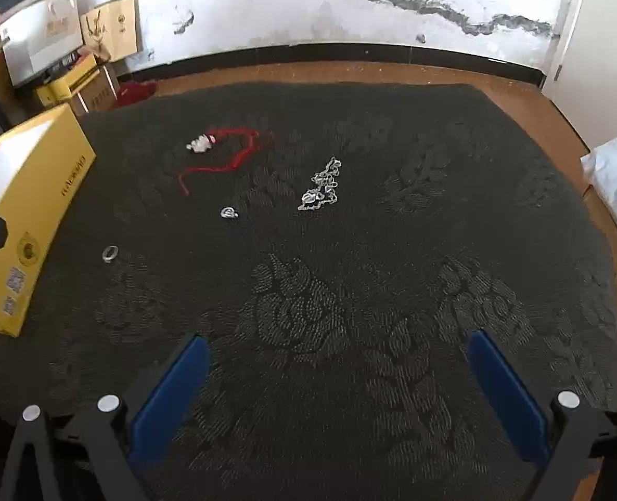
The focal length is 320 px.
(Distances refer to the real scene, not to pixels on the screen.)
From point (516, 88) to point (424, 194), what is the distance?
1602mm

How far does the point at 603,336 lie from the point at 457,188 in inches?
9.06

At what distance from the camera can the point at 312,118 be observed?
15.90 inches

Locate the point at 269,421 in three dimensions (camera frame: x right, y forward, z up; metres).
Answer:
(-0.031, 0.209, -0.125)

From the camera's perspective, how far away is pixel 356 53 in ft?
4.528

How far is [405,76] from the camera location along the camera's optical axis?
1.314m

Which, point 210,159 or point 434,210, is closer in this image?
point 434,210

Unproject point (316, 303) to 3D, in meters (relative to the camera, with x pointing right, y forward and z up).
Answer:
(0.006, 0.259, -0.043)

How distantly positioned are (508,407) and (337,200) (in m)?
0.267

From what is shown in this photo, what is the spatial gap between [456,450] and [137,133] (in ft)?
1.861

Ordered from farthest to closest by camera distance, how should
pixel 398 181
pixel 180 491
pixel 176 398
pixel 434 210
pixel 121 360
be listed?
pixel 398 181, pixel 434 210, pixel 121 360, pixel 180 491, pixel 176 398

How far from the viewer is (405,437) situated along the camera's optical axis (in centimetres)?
19.2

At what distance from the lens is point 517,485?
15.2 centimetres

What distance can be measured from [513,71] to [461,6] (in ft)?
1.626

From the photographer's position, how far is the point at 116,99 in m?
1.341

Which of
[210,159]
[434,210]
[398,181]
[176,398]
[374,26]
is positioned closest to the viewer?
[176,398]

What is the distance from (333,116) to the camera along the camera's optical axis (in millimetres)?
403

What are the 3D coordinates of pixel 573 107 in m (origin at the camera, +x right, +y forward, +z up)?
(1.298, 1.058, 0.720)

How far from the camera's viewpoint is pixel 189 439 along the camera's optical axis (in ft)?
0.664

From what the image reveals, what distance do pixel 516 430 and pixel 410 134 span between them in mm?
375

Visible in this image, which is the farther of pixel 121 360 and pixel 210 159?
pixel 210 159

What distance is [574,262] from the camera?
25.3cm

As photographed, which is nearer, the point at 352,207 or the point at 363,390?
the point at 363,390
